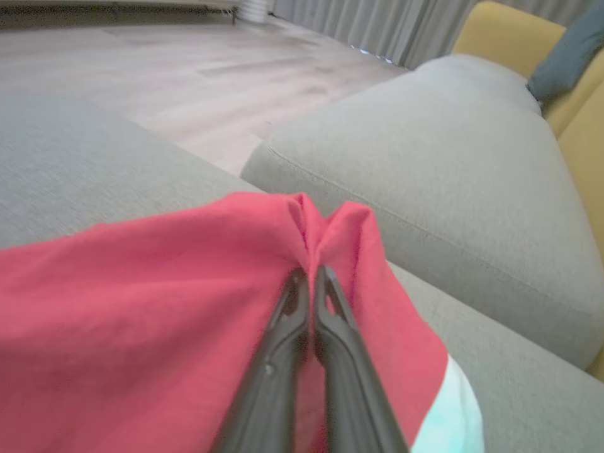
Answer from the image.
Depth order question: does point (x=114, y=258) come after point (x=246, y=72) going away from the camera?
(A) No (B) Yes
A
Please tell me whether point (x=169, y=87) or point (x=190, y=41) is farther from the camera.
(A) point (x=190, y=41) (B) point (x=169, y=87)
A
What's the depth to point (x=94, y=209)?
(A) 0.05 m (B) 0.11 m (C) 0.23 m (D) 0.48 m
C
